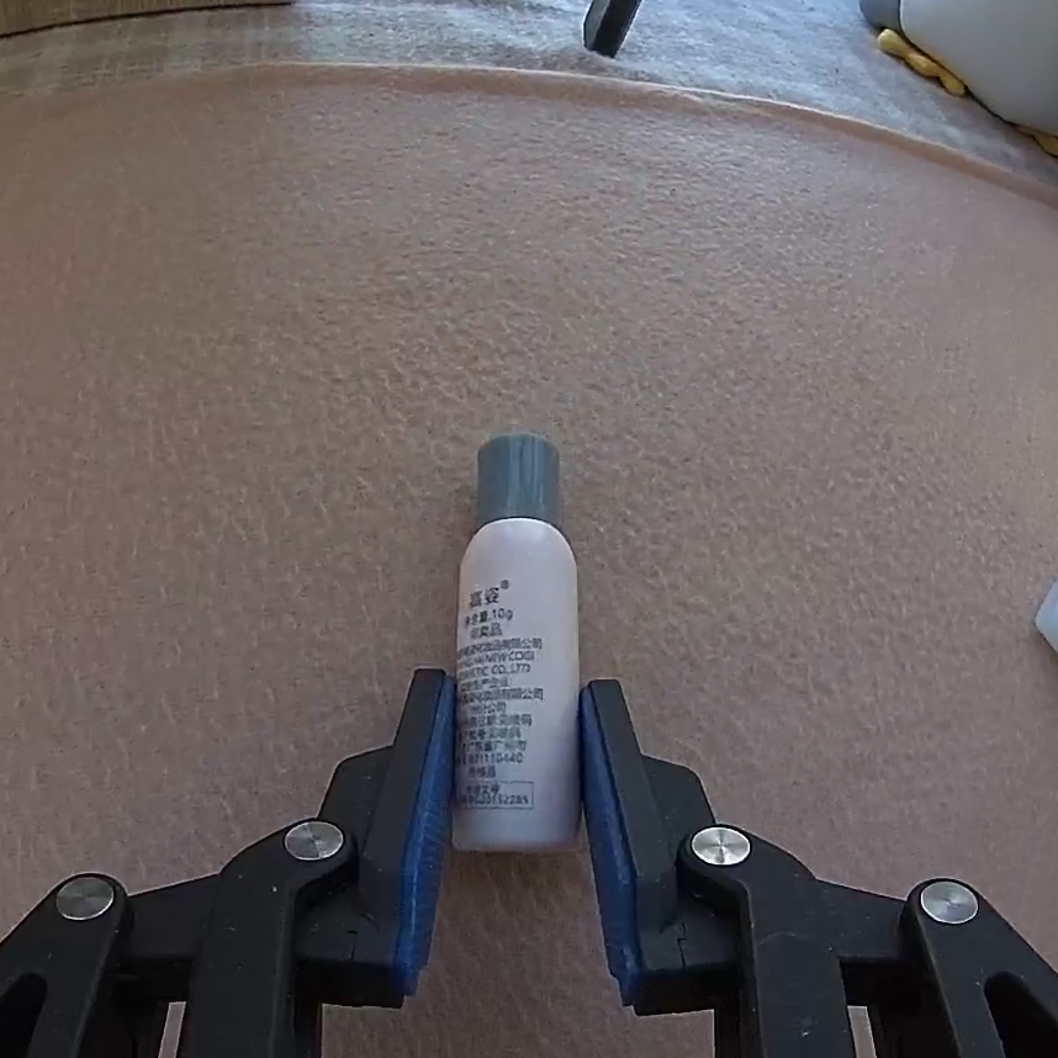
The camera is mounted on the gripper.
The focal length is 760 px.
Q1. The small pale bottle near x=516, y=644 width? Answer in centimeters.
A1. Around 2 centimeters across.

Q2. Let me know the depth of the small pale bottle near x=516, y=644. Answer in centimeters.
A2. About 12 centimeters from the camera.

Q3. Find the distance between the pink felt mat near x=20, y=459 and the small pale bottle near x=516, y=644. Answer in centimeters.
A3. roughly 11 centimeters

